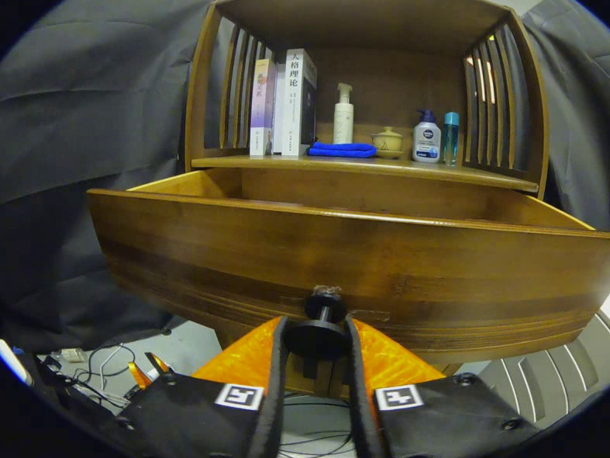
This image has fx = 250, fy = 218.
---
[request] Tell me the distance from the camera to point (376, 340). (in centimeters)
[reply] 10.7
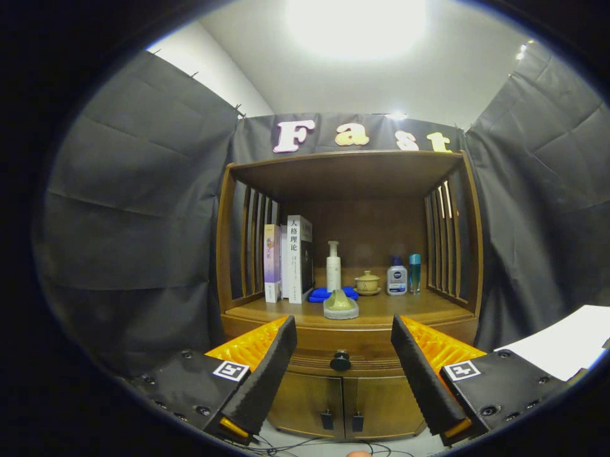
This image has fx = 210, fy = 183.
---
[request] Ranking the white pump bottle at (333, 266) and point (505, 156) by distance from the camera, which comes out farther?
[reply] point (505, 156)
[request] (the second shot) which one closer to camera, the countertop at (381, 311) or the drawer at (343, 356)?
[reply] drawer
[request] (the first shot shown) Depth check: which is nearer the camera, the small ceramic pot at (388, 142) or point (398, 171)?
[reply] point (398, 171)
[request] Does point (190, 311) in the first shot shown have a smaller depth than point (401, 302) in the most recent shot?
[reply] yes
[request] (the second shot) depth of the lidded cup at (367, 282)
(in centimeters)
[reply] 57.3
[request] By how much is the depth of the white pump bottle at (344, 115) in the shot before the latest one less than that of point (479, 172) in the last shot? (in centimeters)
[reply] 48.6
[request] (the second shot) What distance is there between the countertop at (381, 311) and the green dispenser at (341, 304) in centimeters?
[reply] 11.0
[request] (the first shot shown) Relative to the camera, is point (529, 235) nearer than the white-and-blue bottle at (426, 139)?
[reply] yes
